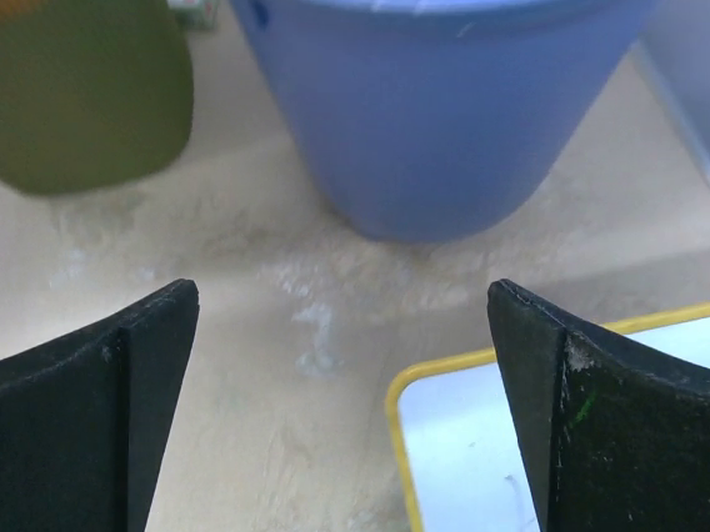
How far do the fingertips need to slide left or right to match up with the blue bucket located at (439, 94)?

Right by 39 millimetres.

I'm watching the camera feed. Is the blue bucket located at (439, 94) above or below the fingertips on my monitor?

Above.

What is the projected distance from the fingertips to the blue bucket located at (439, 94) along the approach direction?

88 millimetres.

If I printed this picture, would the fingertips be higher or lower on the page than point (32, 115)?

Lower.

